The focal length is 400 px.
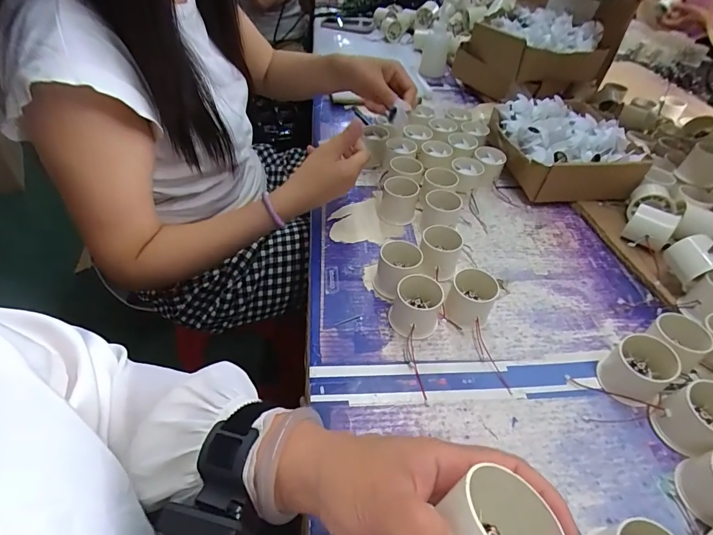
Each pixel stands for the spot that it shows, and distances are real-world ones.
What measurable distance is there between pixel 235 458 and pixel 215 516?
0.035 metres

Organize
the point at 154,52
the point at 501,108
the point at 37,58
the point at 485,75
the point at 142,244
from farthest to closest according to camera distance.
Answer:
the point at 485,75
the point at 501,108
the point at 142,244
the point at 154,52
the point at 37,58

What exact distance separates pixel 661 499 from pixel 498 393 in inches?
5.97

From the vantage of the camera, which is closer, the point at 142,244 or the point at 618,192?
the point at 142,244

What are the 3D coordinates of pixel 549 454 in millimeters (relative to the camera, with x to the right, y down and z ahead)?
(178, 172, 367)

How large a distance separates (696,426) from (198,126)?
61.8cm

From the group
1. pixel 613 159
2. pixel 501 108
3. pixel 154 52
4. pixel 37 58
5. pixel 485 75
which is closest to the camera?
pixel 37 58

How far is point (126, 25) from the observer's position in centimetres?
38.4

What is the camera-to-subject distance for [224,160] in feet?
1.877

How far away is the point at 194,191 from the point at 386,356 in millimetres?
365

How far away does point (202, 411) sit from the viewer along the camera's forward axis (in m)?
0.283

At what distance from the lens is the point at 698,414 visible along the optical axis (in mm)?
354

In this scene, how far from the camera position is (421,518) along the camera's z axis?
17.2 cm

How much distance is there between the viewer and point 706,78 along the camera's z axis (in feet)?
3.447

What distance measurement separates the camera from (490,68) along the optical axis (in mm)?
965

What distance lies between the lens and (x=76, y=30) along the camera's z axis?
350 mm

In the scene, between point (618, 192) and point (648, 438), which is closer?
point (648, 438)

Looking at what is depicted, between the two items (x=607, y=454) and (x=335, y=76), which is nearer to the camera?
(x=607, y=454)

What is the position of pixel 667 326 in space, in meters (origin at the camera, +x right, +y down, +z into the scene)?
(0.320, 0.061, 0.409)

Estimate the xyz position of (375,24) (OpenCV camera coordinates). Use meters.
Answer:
(0.056, -0.733, 1.200)

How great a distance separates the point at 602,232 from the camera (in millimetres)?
595

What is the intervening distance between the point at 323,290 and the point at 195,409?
0.227 m

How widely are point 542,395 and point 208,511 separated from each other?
32.4 cm
